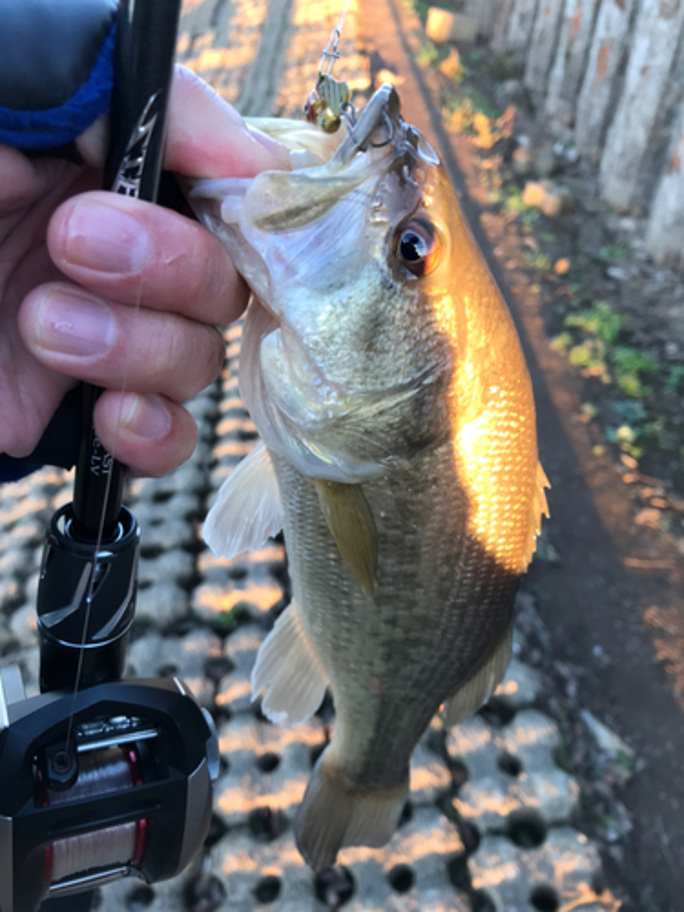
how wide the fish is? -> approx. 8 centimetres
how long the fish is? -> approx. 19 centimetres
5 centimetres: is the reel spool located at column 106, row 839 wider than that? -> no
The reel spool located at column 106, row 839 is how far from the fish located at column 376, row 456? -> approx. 12 centimetres
